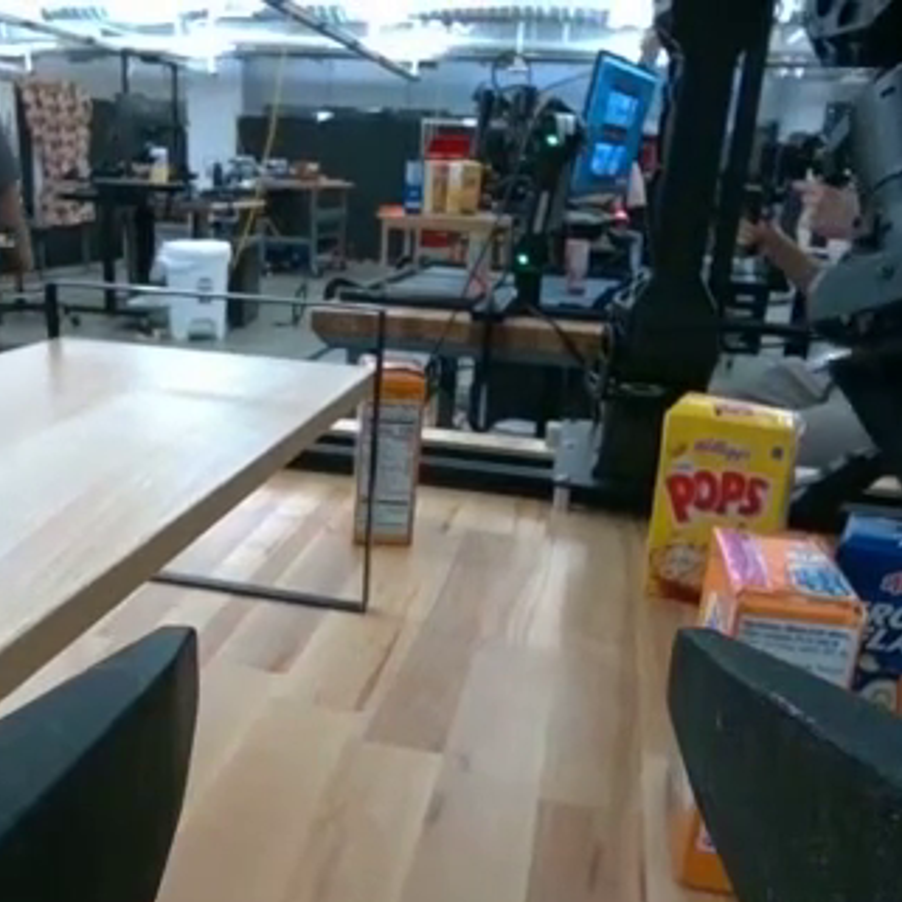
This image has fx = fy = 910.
Input: How big is the gap between the gripper tips and the orange box seen at (779,599)? Answer in centimeters.
Output: Around 22.9 centimeters.
